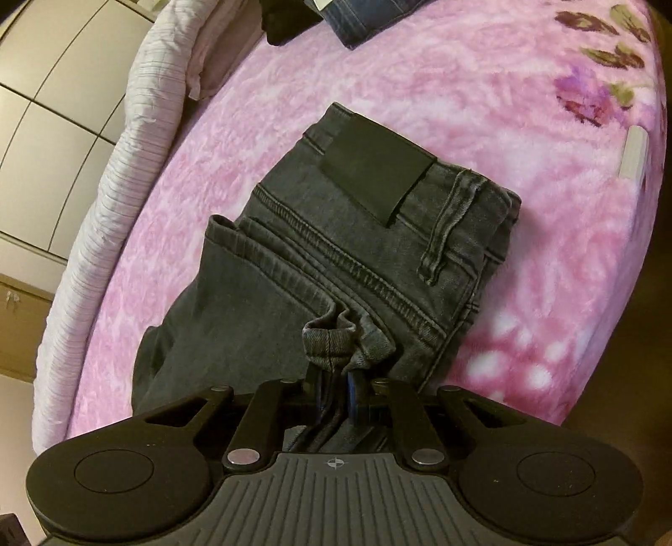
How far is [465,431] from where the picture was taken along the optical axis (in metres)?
0.06

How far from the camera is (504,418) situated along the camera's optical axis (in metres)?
0.07

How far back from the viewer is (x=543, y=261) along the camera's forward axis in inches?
4.77

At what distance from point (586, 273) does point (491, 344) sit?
0.184 ft

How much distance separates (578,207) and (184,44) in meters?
0.75

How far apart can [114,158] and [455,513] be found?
0.84m

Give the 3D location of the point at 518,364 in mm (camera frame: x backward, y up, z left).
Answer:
(-116, -31, -78)

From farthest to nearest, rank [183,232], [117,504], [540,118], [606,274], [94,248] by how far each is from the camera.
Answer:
[94,248]
[183,232]
[540,118]
[606,274]
[117,504]

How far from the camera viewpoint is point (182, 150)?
53.5 cm

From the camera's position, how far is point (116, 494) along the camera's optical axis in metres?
0.04

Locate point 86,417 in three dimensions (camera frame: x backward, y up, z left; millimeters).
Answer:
(-565, -324, 658)

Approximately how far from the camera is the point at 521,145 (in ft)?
0.48

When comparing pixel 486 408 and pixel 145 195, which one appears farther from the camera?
pixel 145 195

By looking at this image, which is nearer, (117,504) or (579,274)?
(117,504)

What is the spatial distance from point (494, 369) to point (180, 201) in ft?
1.64

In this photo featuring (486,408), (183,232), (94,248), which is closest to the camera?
(486,408)

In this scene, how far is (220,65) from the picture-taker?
530 millimetres

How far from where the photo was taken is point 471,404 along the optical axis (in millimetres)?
76

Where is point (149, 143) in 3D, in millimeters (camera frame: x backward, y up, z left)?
(-552, 339, 429)

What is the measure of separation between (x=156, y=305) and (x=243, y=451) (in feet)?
1.39

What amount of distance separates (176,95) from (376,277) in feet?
2.25

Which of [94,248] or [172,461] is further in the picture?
[94,248]

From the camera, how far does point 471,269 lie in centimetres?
11.4
